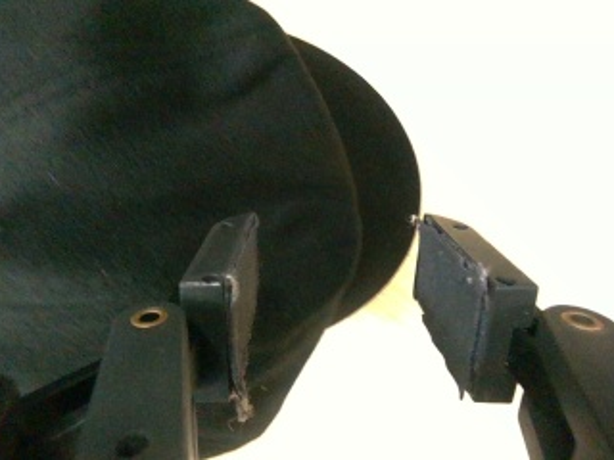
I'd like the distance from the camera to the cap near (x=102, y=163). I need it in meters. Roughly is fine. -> The cap near (x=102, y=163) sits about 0.15 meters away.
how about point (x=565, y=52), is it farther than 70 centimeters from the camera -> No
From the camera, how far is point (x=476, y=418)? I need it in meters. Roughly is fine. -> It's about 0.30 meters away.
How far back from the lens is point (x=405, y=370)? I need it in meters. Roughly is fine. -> It's roughly 0.31 meters from the lens.
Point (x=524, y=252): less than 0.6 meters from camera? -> Yes
